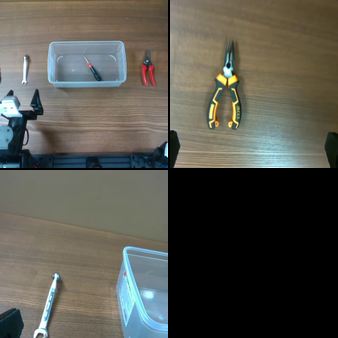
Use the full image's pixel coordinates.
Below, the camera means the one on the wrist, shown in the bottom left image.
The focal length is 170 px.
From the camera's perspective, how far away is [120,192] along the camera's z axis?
544mm

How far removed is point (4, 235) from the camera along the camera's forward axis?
47.5cm

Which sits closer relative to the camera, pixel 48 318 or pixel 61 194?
pixel 48 318

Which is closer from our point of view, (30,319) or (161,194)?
(30,319)

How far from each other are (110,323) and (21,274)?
204 millimetres

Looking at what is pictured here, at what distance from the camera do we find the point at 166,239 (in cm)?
62.2

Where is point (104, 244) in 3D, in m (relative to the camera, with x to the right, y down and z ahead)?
(0.066, -0.030, 0.527)

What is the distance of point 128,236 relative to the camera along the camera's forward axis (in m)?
0.612

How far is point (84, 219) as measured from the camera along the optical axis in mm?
603

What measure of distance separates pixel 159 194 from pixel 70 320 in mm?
486

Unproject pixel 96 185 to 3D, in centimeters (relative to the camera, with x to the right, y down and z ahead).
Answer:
(4.2, -22.0, 54.1)

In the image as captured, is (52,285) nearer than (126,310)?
No

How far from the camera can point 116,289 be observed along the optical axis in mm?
354

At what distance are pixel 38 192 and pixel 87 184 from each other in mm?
162

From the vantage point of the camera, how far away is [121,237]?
0.598 m

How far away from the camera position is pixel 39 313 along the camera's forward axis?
284 mm

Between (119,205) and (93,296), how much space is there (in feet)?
1.178
